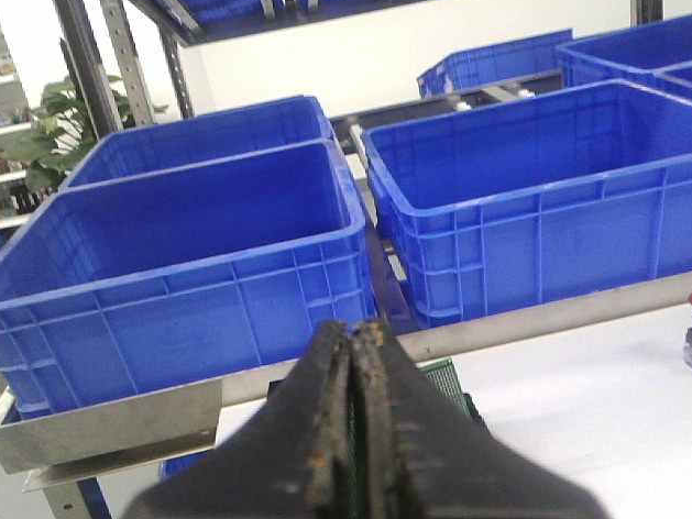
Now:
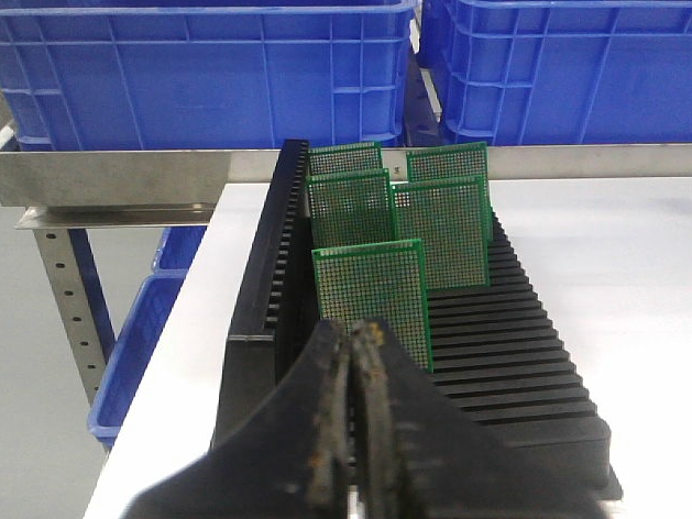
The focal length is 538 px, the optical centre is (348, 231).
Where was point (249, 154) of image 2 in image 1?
[239, 377]
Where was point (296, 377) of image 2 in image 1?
on the gripper
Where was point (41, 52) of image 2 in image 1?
[34, 332]
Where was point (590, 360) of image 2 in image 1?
out of view
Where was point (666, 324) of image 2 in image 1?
[660, 505]
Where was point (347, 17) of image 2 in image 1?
[306, 247]
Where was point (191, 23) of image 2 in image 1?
[170, 280]
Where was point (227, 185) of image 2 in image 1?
[222, 409]
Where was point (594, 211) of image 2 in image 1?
[571, 373]
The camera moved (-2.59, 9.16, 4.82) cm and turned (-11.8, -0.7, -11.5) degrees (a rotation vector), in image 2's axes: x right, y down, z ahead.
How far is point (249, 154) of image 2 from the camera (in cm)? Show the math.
Same point in image 1: (239, 377)
Lens distortion: small
Without the rotation = (239, 377) rotated by (11.8, 0.7, 11.5) degrees = (234, 240)
Parallax in y = 240 - 154 = 86 px
Pixels from centre = 240 - 231 = 9 px
Depth = (focal length * move down - pixels from centre * move ahead) / parallax = (538 * 9.16 - 9 * 4.82) / 86 = (4928.08 - 43.38) / 86 = 4884.7 / 86 = 56.8 cm
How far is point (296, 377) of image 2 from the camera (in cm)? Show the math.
Same point in image 1: it moves with the camera, so can't triangulate
Depth: about 9.5 cm
